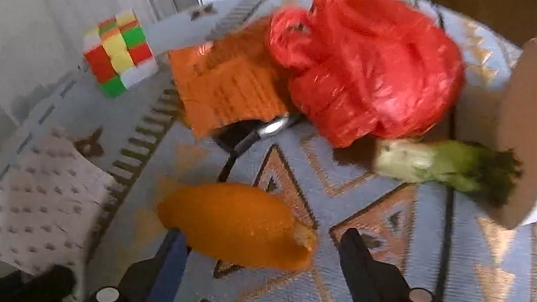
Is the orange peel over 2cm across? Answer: Yep.
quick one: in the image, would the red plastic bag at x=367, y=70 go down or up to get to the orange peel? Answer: Down.
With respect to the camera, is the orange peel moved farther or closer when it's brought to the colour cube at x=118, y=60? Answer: Farther.
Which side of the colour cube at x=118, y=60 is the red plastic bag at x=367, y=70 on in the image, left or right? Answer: Right.
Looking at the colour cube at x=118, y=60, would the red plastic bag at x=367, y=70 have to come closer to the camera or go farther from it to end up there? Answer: Farther.
